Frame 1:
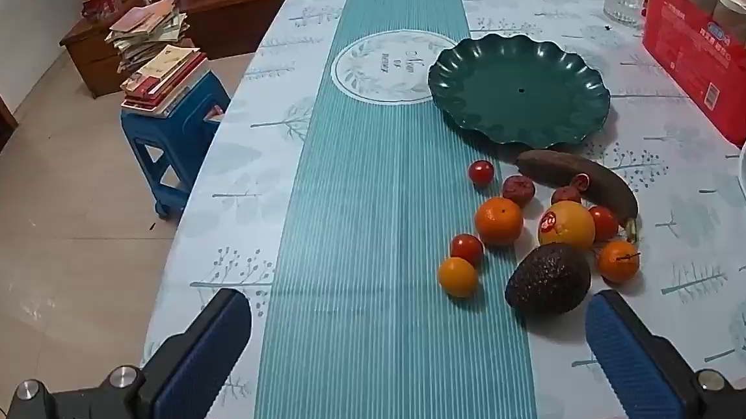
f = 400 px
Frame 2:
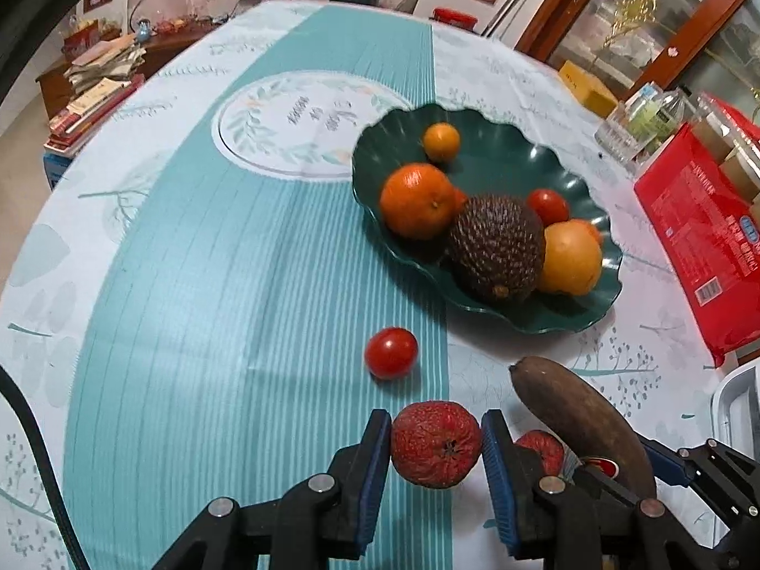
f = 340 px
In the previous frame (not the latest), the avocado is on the right.
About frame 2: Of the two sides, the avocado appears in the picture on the right.
